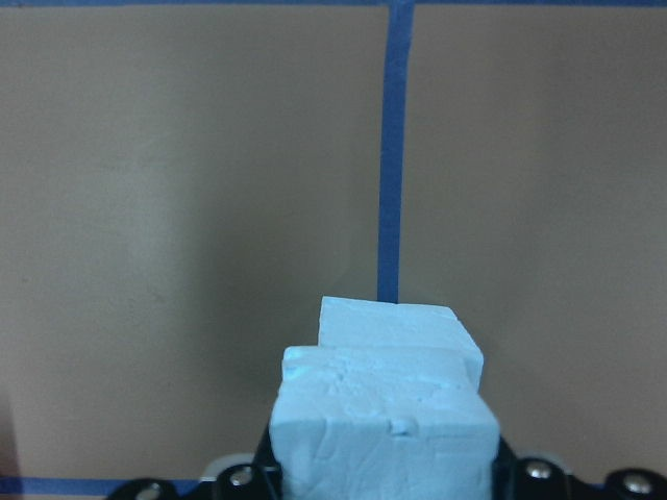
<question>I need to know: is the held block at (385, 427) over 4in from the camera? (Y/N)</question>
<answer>Y</answer>
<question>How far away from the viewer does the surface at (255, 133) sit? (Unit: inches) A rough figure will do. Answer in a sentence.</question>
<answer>The depth is 8in.</answer>
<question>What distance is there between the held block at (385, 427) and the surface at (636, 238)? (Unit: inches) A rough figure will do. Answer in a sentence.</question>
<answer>It comes to 7in.</answer>
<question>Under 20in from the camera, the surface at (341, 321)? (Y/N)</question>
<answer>Y</answer>
